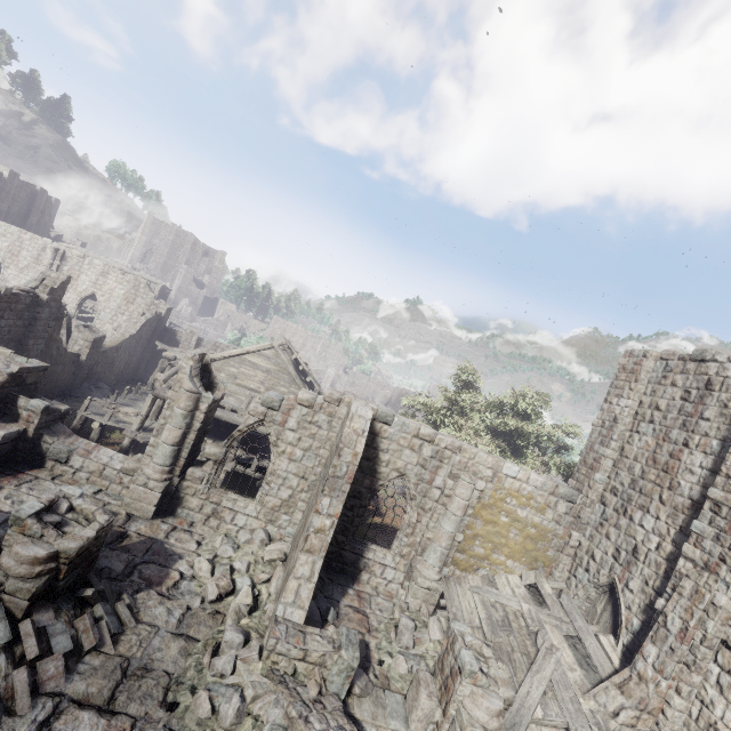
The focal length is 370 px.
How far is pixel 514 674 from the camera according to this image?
33.2 feet

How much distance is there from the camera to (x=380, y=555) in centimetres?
1339

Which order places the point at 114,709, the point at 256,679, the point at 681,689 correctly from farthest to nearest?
the point at 681,689, the point at 256,679, the point at 114,709

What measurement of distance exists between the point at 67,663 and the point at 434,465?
1051 cm

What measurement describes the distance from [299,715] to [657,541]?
1093cm

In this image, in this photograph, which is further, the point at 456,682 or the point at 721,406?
the point at 721,406

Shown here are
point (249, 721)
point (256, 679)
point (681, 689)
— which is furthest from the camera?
point (681, 689)

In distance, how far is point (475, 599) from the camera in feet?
41.0

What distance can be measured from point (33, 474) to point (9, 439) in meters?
1.32

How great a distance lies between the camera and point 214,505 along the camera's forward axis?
41.5 ft

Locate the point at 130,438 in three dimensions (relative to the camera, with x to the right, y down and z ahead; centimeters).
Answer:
(-1117, 345, 1739)

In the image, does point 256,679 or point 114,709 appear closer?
point 114,709

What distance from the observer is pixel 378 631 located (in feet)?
36.5

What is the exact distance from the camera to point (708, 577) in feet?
30.0

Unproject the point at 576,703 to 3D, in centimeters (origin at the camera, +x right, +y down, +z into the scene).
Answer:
(543, 869, 941)

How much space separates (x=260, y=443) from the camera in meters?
21.0

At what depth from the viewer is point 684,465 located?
36.5 ft

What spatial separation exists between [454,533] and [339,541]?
409 centimetres

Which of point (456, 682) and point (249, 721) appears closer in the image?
point (249, 721)

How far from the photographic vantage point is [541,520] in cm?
1377

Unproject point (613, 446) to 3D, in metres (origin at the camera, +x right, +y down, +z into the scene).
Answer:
(9.24, 3.00, 13.60)

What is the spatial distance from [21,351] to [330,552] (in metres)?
19.3

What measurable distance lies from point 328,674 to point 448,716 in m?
2.86
